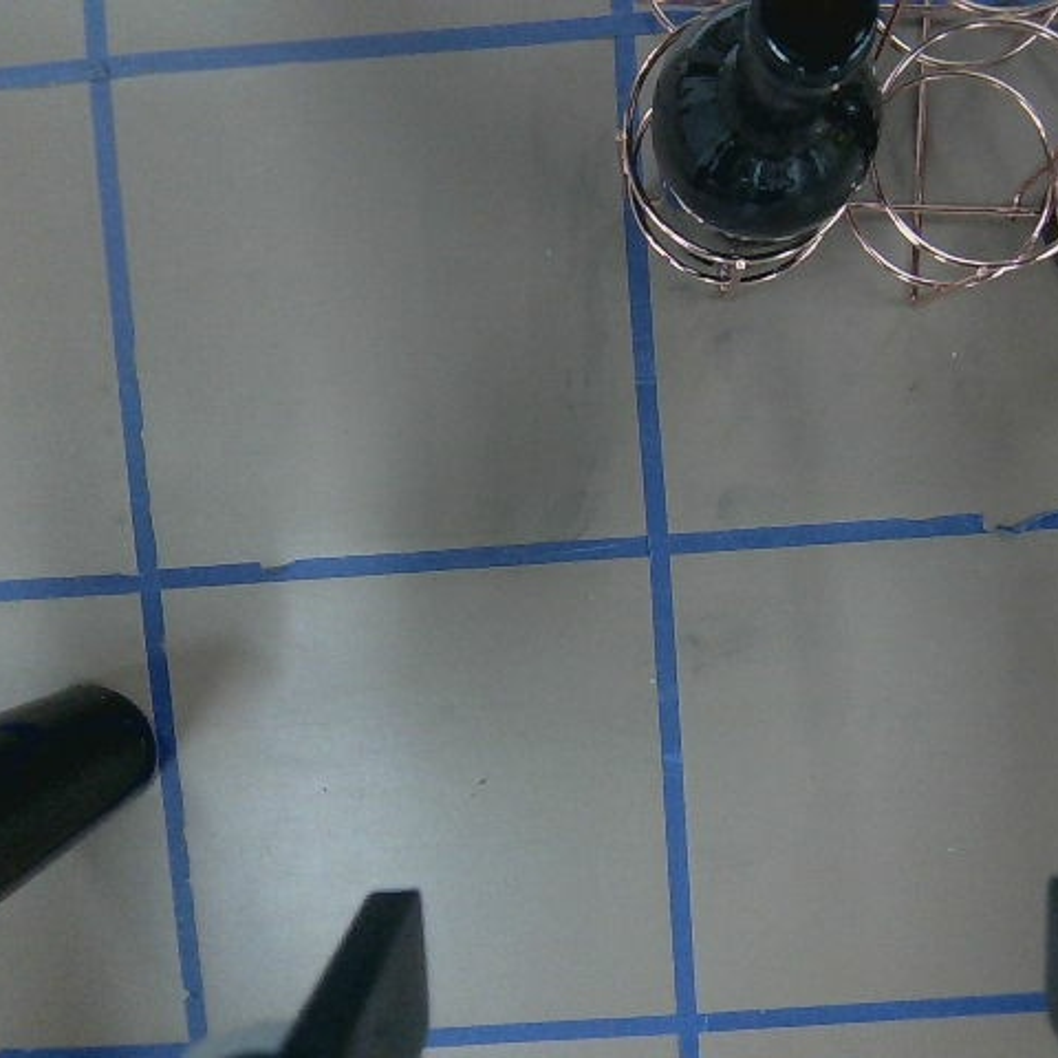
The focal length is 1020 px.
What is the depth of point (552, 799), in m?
0.496
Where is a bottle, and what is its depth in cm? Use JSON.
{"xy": [768, 89], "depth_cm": 24.5}
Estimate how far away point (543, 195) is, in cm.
47.0
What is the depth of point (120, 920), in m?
0.505
